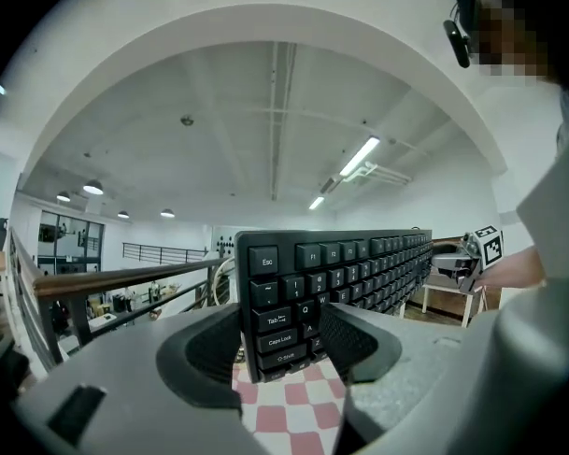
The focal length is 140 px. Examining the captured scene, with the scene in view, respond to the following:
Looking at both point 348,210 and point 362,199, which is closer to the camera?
point 362,199

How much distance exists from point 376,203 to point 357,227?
1222 mm

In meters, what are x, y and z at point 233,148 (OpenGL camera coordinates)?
(-1.267, 1.980, -3.153)

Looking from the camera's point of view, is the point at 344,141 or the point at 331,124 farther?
the point at 344,141

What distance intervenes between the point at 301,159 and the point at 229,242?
6.34m

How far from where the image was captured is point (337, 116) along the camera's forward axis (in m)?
2.08

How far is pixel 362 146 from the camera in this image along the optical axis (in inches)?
82.57

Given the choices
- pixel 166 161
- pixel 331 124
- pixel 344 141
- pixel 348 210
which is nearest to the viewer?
pixel 331 124

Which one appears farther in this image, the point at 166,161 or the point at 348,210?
the point at 348,210

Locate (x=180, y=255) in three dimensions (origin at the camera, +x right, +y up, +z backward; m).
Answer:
(-5.205, -1.375, -6.091)

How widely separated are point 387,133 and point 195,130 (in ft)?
12.90

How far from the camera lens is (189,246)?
6.43 m

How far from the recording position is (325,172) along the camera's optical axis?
3.90 metres

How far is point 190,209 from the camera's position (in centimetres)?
582.8

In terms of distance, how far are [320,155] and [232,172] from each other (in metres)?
2.67

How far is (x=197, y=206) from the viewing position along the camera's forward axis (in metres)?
5.67

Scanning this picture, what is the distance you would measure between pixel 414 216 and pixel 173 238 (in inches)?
367.68

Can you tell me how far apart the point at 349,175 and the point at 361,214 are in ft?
6.95

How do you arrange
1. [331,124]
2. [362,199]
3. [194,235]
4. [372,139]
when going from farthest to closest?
[194,235] > [362,199] > [331,124] > [372,139]

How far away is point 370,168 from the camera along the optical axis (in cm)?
248.9

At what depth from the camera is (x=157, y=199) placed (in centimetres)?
492.9

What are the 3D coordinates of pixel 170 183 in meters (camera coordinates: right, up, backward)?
(-4.173, 1.649, -4.271)

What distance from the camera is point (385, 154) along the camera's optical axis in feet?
8.41
